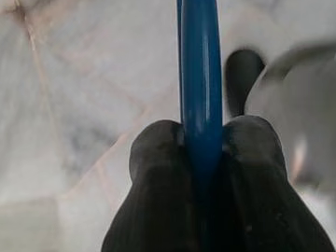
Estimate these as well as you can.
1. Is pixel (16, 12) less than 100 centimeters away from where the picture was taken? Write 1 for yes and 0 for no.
1
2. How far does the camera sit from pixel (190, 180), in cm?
It's roughly 7.2 centimeters from the lens.
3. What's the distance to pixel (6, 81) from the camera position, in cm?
It's about 62.8 centimeters away.
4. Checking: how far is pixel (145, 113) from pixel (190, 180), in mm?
Close to 549 millimeters.
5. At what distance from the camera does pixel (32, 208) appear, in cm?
66.5 centimeters or so.
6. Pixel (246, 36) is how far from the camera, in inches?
Around 23.1 inches.
